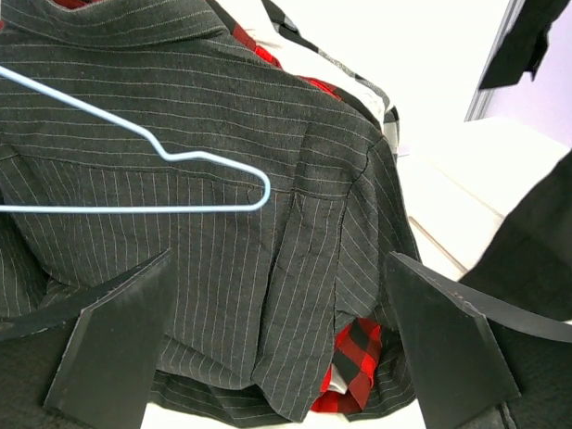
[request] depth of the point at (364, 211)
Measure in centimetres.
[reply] 31 cm.
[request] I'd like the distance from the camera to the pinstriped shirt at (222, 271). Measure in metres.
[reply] 0.32 m.
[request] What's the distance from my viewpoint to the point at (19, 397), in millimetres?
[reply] 63 mm.
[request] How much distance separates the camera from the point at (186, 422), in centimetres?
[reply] 42 cm.
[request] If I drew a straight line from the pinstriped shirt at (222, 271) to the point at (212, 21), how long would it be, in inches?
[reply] 8 in.
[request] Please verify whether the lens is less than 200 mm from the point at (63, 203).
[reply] No.
